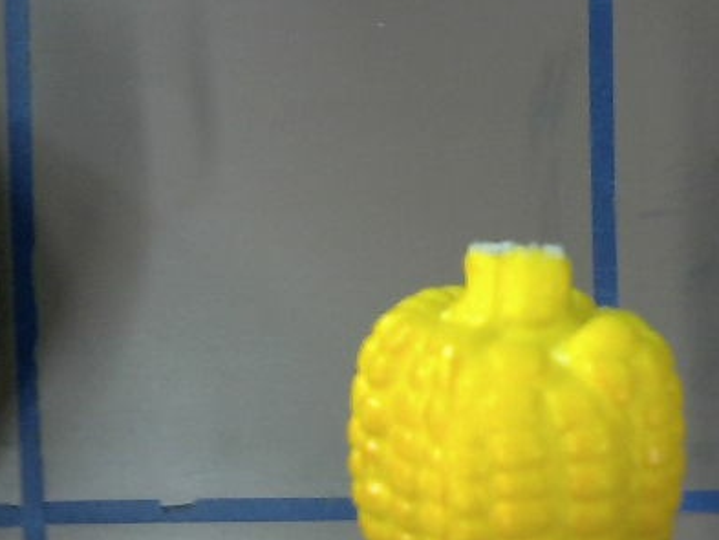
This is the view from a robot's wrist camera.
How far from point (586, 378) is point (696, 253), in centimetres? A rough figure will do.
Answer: 25 centimetres
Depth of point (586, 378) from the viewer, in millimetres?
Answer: 107 millimetres
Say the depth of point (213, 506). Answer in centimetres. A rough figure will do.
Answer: 36 centimetres
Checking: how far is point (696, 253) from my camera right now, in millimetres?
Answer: 335 millimetres
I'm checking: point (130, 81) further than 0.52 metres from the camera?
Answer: no
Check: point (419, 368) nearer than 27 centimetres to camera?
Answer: yes
